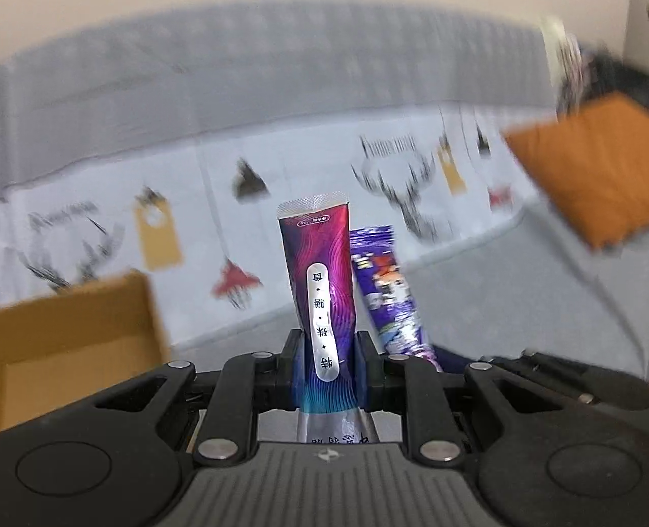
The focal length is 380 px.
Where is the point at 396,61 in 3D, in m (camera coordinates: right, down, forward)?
(0.151, -0.429, 0.715)

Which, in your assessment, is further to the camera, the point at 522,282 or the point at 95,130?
the point at 522,282

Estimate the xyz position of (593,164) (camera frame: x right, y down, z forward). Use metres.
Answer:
(0.666, -0.238, 0.744)

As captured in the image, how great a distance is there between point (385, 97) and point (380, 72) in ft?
0.177

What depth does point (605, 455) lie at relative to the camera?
4.8 cm

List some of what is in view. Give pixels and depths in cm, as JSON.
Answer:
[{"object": "magenta tube", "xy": [319, 294], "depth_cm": 13.9}]

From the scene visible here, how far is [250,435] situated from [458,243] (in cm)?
70.4

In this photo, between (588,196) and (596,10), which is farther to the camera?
(596,10)

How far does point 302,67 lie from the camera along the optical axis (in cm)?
64.3

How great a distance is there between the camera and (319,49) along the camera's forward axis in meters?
0.649

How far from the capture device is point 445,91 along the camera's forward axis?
780 millimetres

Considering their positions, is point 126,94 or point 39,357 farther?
point 126,94

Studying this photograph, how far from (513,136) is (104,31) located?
3.248 ft

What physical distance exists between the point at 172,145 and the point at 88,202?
167mm

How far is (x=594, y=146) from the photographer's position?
773mm

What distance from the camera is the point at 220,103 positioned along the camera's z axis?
59.6cm

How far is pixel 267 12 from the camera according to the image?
0.597 meters

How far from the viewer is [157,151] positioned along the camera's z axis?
55.9 centimetres
